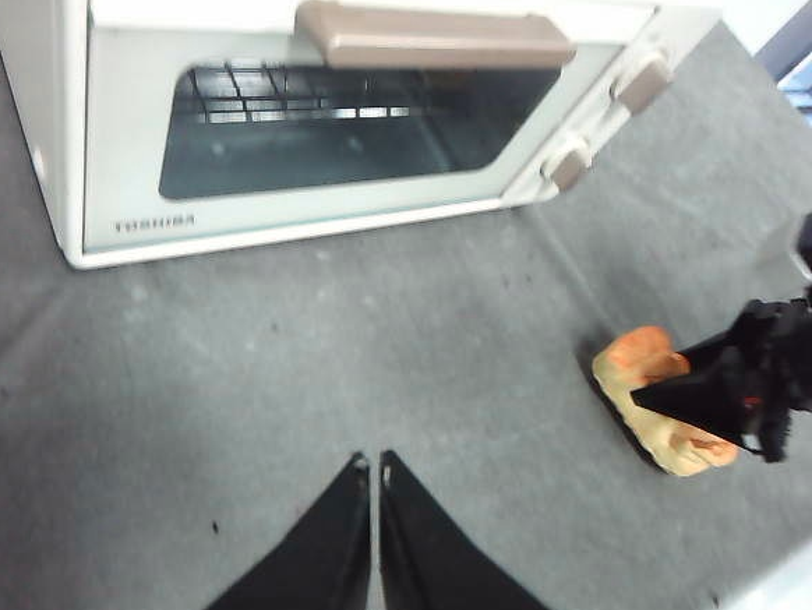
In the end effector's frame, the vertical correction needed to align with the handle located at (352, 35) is 8.8cm up.
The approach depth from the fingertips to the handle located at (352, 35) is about 14.6cm.
